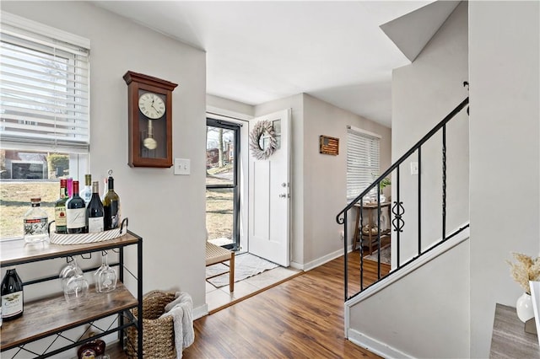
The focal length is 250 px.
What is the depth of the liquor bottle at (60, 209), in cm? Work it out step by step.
Edge pixels: (62, 178), (59, 233)
Real span ≈ 29.1 cm
Apparent span = √((62 - 59)² + (233 - 178)²) = 55 px
Depth = focal length · real span / apparent span = 250 · 29.1 / 55 = 132.3 cm
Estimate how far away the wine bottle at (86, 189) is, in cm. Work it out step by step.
Edge pixels: (85, 174), (85, 204)
Real span ≈ 17.5 cm
Apparent span = 204 - 174 = 30 px
Depth = focal length · real span / apparent span = 250 · 17.5 / 30 = 145.8 cm
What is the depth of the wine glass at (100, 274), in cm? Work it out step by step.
Edge pixels: (102, 251), (97, 291)
Real span ≈ 24.0 cm
Apparent span = √((102 - 97)² + (291 - 251)²) = 40 px
Depth = focal length · real span / apparent span = 250 · 24.0 / 40 = 150.0 cm
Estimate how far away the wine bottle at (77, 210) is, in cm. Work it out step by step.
Edge pixels: (75, 180), (75, 233)
Real span ≈ 28.0 cm
Apparent span = 233 - 180 = 53 px
Depth = focal length · real span / apparent span = 250 · 28.0 / 53 = 132.1 cm
